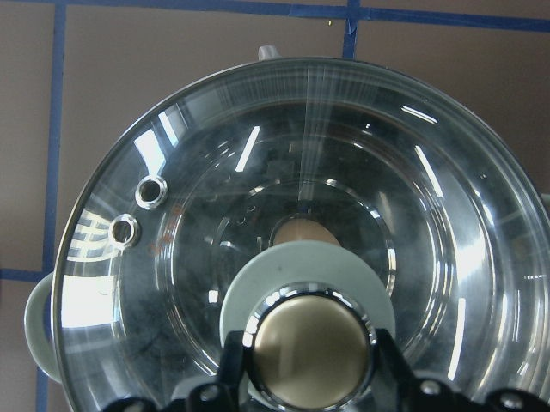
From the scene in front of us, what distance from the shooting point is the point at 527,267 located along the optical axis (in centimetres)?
18.9

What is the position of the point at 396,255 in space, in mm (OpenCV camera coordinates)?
(79, 35, 270)

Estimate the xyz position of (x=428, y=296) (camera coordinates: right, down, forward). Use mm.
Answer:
(95, 60, 256)

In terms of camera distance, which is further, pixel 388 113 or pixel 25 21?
pixel 25 21

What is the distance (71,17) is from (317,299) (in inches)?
12.74

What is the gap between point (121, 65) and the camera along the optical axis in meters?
0.327

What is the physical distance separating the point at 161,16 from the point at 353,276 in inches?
10.77

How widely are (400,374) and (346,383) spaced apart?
21 millimetres

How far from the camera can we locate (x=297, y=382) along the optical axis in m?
0.135

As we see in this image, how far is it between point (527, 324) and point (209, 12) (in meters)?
0.306

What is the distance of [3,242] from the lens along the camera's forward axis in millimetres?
340

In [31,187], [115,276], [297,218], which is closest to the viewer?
[115,276]

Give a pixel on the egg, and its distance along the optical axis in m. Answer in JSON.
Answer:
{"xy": [301, 233], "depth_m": 0.278}

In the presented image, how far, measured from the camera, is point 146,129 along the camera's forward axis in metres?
0.195

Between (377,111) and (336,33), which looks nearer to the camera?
(377,111)

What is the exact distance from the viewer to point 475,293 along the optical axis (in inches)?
8.59

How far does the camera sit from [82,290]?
0.198 m

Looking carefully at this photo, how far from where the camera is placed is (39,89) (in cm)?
33.2

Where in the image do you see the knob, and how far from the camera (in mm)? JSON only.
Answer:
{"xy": [308, 348], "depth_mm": 137}
